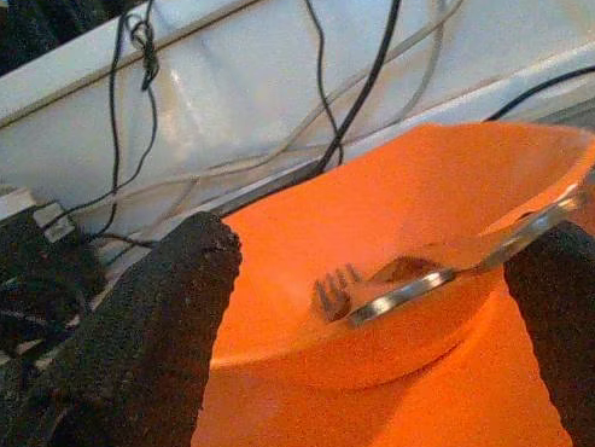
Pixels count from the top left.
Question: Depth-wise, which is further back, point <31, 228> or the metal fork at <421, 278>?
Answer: point <31, 228>

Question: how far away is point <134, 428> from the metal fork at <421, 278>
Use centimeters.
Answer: approximately 5.2 centimeters

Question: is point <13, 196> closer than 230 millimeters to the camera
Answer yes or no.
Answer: no

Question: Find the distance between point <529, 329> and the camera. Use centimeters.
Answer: approximately 9.3 centimeters

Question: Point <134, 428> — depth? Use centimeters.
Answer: approximately 6.5 centimeters

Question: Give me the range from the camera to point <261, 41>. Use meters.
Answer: approximately 0.468 meters

